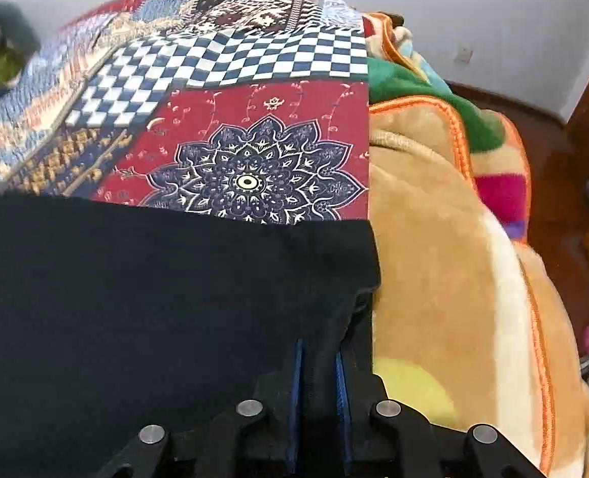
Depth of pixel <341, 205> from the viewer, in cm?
17.2 cm

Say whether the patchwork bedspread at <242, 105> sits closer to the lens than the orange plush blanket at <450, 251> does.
no

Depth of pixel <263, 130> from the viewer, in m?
0.208 m

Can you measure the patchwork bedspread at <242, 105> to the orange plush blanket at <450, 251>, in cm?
18.0 cm

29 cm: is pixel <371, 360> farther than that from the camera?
no

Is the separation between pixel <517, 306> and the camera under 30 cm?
yes

